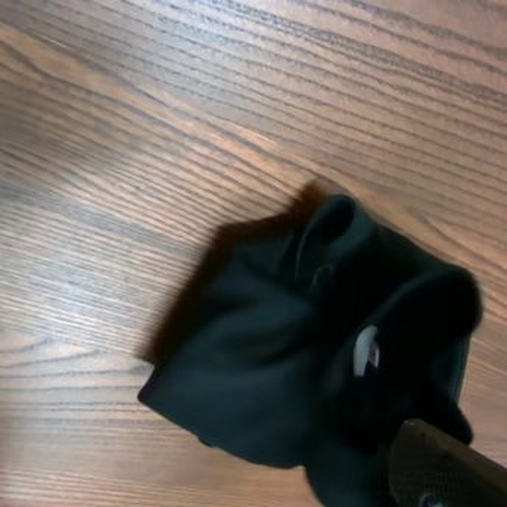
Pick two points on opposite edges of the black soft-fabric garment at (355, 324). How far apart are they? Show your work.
Physical size ≈ 18.7 cm
Opposite edges: (268, 465), (409, 240)
Apparent size = √((409 - 268)² + (465 - 240)²) = 266 px
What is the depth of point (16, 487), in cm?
36.1
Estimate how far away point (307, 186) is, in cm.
28.3
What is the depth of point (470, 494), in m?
0.070
